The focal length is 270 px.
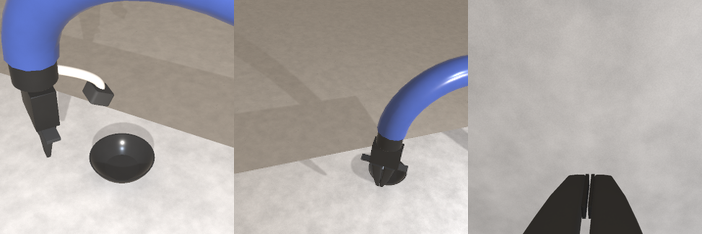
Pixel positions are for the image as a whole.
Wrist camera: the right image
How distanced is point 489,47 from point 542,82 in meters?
0.044

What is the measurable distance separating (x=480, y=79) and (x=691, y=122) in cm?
16.9

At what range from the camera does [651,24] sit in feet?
0.593

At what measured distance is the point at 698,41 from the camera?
0.597 ft

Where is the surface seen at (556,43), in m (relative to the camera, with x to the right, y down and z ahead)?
(-0.019, -0.052, 0.195)

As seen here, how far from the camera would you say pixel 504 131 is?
0.239m

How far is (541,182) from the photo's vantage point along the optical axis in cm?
26.4

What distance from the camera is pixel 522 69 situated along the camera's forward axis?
0.208m

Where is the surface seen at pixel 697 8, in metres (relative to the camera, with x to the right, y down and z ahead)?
(0.074, -0.071, 0.172)

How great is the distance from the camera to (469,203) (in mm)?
288

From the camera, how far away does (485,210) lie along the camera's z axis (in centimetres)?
29.1

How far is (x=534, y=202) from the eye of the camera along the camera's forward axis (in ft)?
0.914

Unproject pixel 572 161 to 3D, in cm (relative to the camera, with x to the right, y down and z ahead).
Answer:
(-1.1, 4.0, 24.7)

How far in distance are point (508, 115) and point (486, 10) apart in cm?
8.0

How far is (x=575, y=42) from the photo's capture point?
19.4 cm
